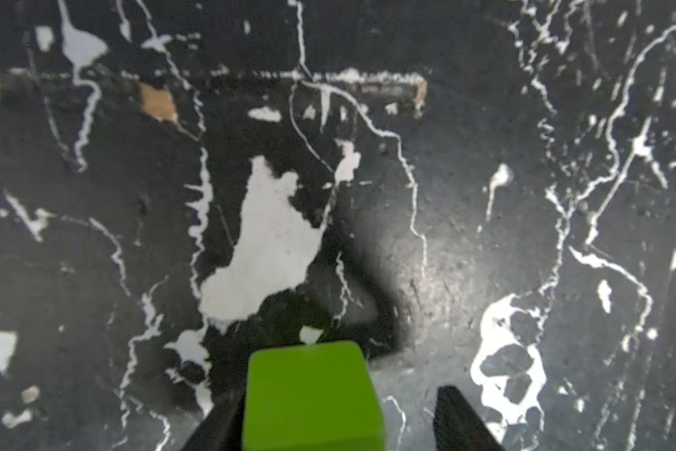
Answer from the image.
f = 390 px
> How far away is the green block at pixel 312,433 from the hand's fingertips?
0.023m
